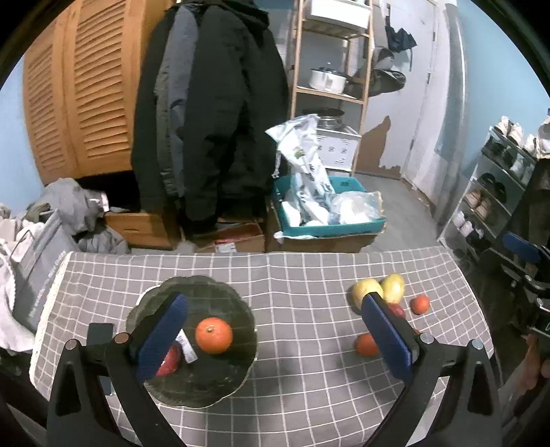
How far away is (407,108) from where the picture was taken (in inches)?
51.06

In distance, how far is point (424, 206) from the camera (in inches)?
57.97

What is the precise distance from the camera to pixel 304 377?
282 mm

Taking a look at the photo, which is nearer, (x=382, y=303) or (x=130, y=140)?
(x=382, y=303)

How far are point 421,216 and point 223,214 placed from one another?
1.441 m

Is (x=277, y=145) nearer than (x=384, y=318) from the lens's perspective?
No

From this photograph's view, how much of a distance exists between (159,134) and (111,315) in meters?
0.479

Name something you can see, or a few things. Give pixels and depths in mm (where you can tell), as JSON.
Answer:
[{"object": "counter", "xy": [309, 275], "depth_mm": 444}, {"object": "dark glossy glass plate", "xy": [220, 299]}]

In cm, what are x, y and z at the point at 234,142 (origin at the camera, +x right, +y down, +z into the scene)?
(-12.3, -28.5, 62.1)

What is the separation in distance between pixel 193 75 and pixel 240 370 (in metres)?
0.651

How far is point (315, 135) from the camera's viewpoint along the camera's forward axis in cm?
64.5

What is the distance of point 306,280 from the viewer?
43.5 cm

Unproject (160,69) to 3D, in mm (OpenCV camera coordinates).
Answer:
(-313, -450, 391)

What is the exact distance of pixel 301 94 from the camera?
863mm

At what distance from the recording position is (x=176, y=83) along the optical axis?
0.409 m

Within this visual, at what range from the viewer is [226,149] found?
0.554 metres

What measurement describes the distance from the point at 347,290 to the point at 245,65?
0.646 m

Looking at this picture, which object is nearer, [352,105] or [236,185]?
[236,185]
